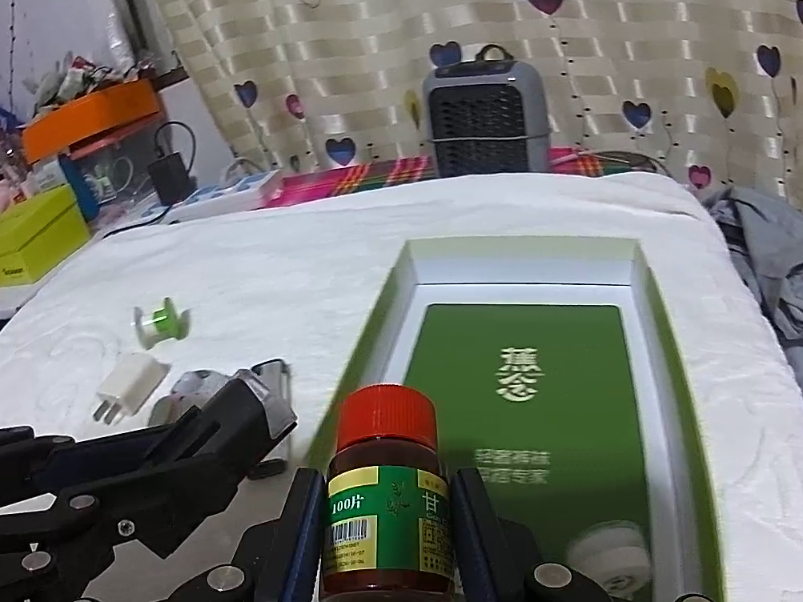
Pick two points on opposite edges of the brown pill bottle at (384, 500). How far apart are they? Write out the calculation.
Real size ≈ 2.7 cm
Endpoints: (329, 500), (447, 500)
Apparent size = 447 - 329 = 118 px
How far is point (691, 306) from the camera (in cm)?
25.6
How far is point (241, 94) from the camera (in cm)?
70.1
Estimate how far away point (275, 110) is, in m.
0.749
